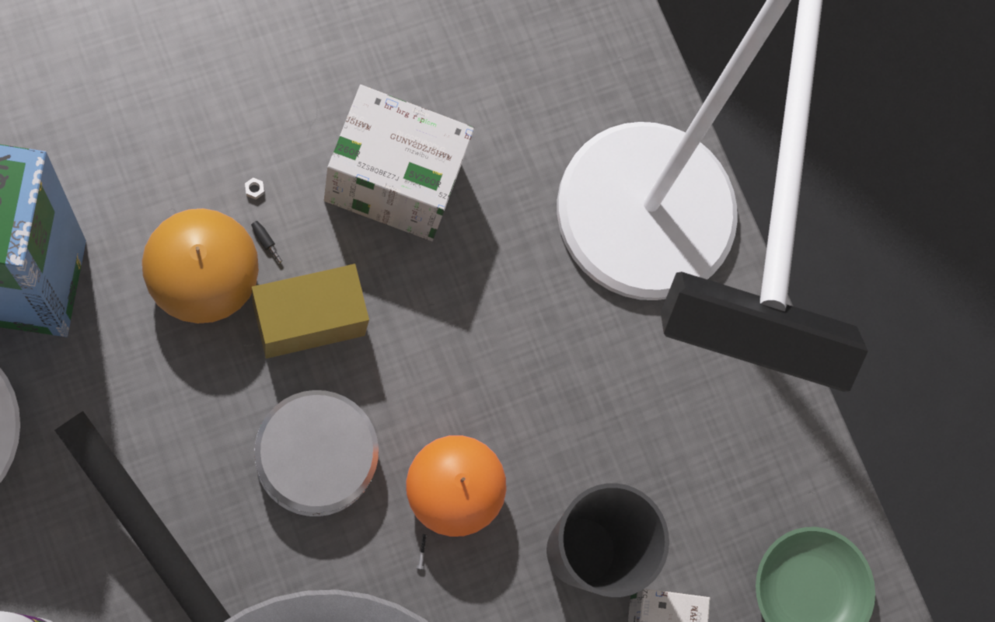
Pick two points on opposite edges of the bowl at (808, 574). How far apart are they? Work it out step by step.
True span ≈ 8.4 cm
Edge pixels: (757, 574), (871, 574)
Span in pixels = 871 − 757 = 114 px
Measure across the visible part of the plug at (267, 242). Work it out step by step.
True span ≈ 3.4 cm
Edge pixels: (254, 222), (280, 262)
Span in pixels = √((280 − 254)² + (262 − 222)²) = 48 px
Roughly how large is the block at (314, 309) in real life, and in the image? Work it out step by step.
True span ≈ 7.4 cm
Edge pixels: (257, 322), (363, 298)
Span in pixels = √((363 − 257)² + (322 − 298)²) = 109 px
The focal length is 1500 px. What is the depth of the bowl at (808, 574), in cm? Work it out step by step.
Depth = focal length × true span / span in pixels = 1500 × 8.4 / 114 = 110.5 cm
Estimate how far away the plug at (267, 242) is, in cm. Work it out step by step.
Depth = focal length × true span / span in pixels = 1500 × 3.4 / 48 = 106.2 cm
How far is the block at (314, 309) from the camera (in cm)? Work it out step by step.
Depth = focal length × true span / span in pixels = 1500 × 7.4 / 109 = 101.8 cm
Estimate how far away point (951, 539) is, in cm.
196.8
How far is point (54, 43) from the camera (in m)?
1.108
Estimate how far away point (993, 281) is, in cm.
205.9
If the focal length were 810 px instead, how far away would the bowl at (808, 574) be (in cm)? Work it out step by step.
Depth = focal length × true span / span in pixels = 810 × 8.4 / 114 = 59.7 cm
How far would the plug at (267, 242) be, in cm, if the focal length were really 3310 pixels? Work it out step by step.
Depth = focal length × true span / span in pixels = 3310 × 3.4 / 48 = 234.5 cm
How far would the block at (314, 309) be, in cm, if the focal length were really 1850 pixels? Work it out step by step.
Depth = focal length × true span / span in pixels = 1850 × 7.4 / 109 = 125.6 cm
